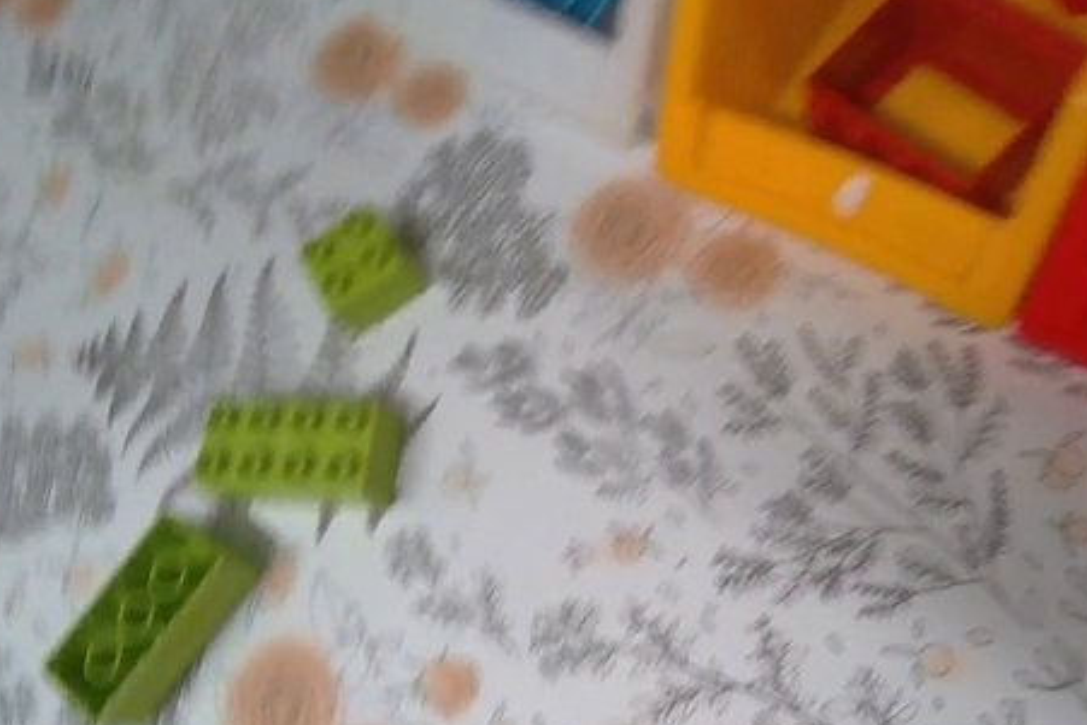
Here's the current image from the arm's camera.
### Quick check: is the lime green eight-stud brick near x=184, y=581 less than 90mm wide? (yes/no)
yes

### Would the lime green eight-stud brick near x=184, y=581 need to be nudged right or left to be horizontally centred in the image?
right

